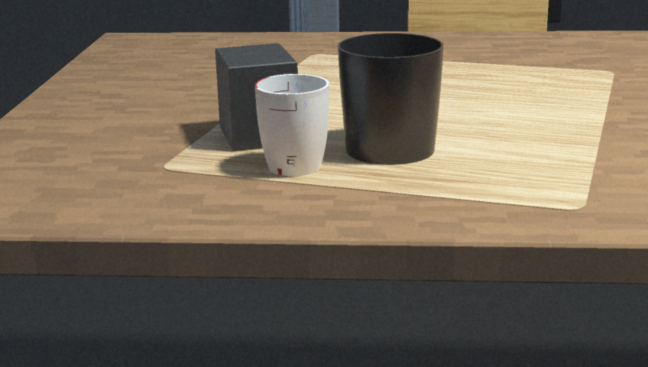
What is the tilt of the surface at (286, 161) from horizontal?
78 degrees
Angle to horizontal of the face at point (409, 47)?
88 degrees
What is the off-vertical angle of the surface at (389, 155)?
5 degrees
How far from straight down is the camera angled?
69 degrees
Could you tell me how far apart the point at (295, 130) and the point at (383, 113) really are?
73 millimetres
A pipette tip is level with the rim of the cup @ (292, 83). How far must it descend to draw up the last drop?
65 millimetres
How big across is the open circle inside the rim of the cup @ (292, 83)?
54 millimetres
